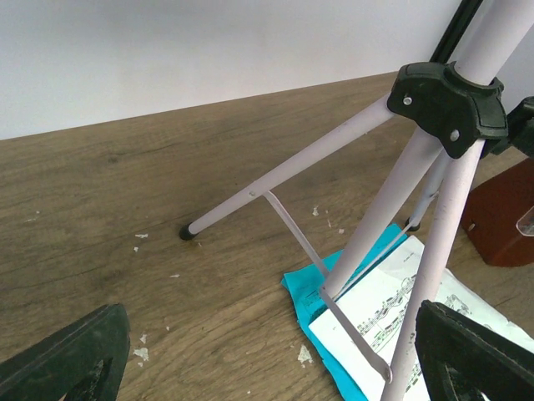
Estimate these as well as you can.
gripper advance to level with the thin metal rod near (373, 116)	132 mm
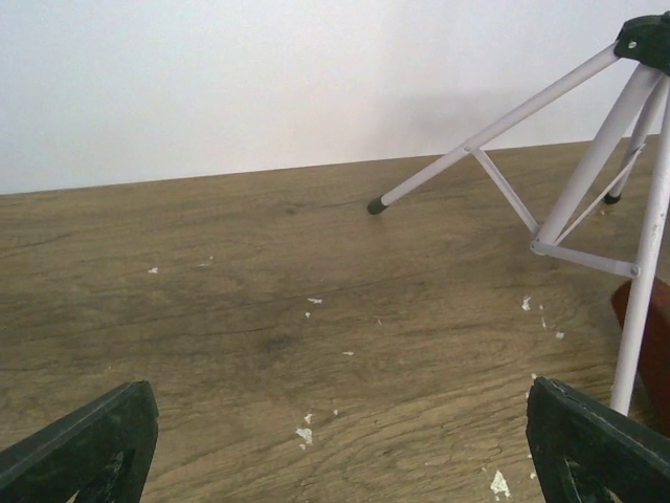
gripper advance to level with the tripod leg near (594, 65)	283 mm
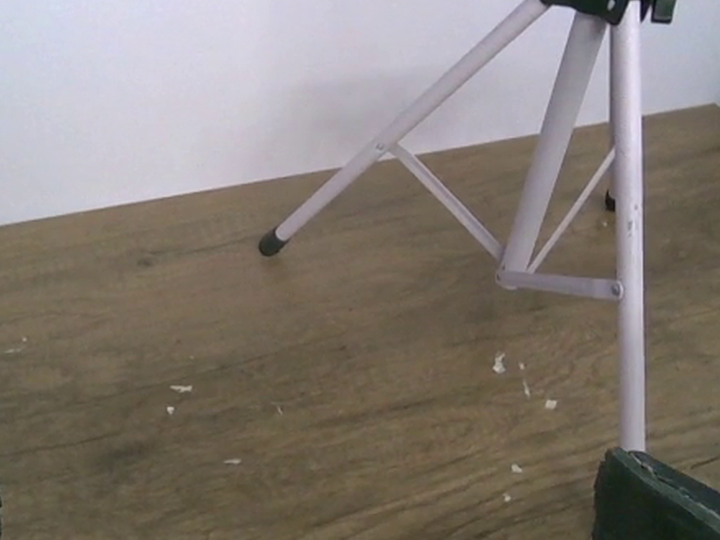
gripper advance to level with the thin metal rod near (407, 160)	393 mm
